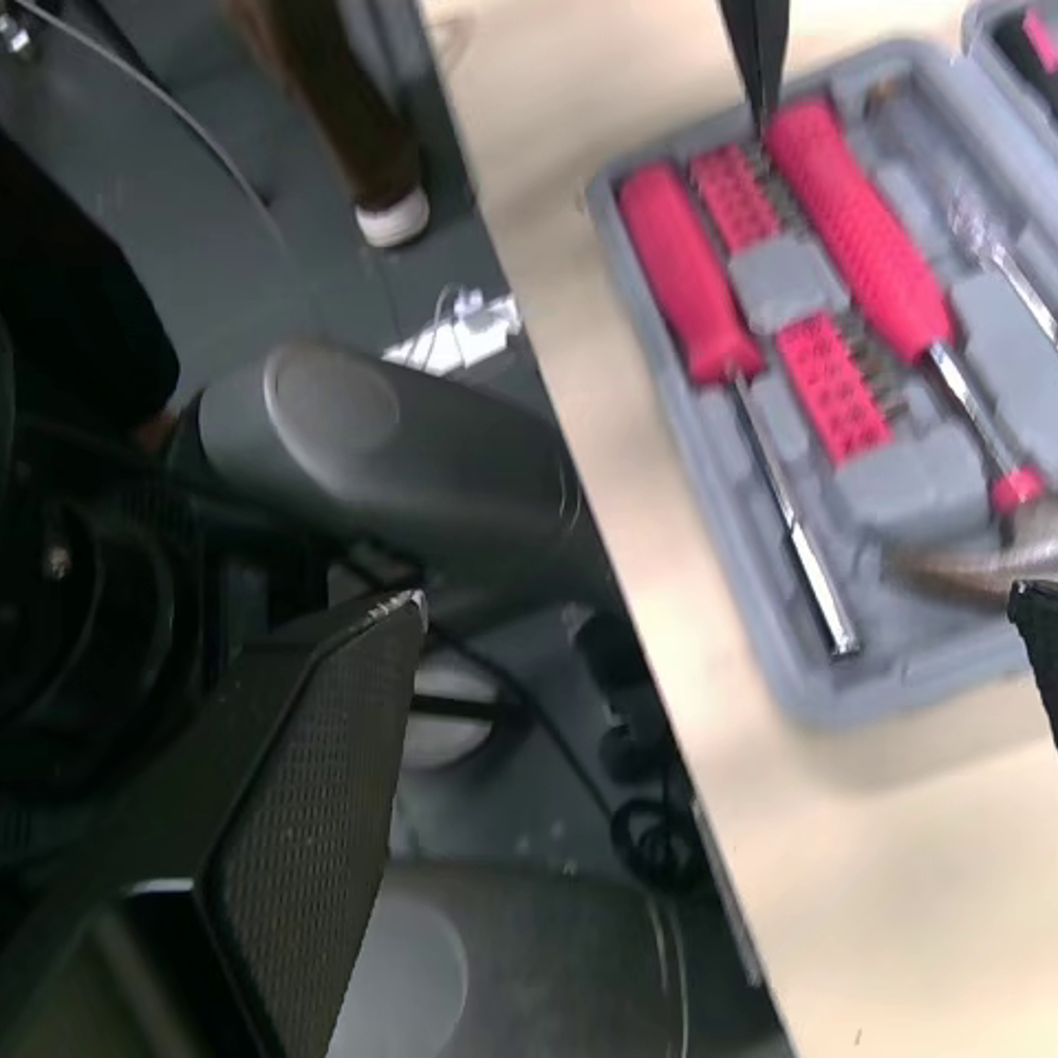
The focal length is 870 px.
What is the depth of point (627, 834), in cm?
86.4
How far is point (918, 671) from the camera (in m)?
0.196
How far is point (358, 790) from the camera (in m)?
0.080
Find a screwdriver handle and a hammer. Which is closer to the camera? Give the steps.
Screwdriver handle: pixel (677, 254), depth ~ 26.3 cm
Hammer: pixel (1054, 541), depth ~ 20.4 cm
Comparison: 20.4 < 26.3
Closer: hammer
